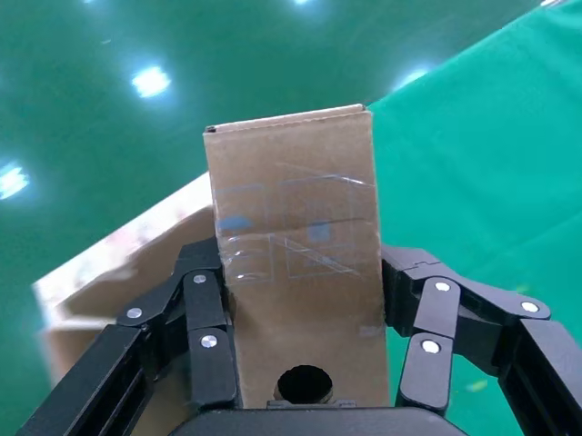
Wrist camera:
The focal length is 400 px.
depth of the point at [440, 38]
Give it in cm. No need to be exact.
approx. 72 centimeters
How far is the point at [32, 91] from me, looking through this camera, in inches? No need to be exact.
approx. 32 inches
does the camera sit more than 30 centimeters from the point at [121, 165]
yes
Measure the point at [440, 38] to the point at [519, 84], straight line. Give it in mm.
approx. 161 millimeters
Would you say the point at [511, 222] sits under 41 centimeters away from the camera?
no
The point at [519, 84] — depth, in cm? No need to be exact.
approx. 65 centimeters
